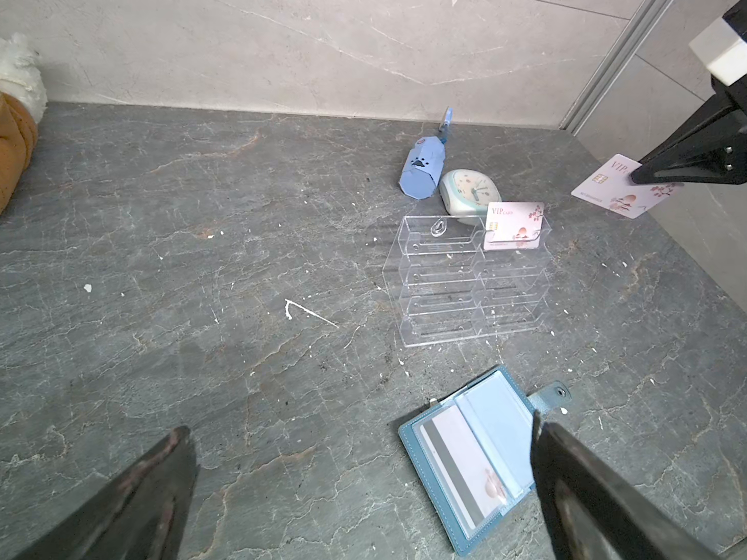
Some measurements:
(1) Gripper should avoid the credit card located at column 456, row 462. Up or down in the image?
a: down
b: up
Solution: b
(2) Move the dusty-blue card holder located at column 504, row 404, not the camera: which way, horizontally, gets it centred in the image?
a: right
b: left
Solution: b
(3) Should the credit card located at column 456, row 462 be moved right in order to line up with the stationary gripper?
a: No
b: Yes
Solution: a
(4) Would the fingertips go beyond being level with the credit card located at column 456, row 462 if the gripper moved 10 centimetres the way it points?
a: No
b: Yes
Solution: a
